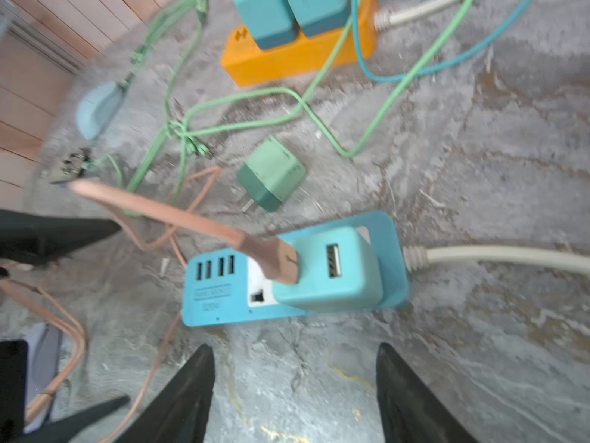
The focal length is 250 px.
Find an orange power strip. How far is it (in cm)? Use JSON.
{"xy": [254, 66], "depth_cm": 25.7}
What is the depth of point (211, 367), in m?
0.093
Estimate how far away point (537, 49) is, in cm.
15.9
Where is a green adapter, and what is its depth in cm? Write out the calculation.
Pixel: (272, 174)
Edges: (251, 197), (291, 153)
Size in pixels = √((291 - 251)² + (197 - 153)²) = 59 px
Physical size ≈ 4.6 cm
Distance from the camera = focal length × physical size / size in pixels = 250 × 4.6 / 59 = 19.5 cm
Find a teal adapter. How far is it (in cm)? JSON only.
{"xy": [339, 285], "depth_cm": 9.9}
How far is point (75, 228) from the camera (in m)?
0.173
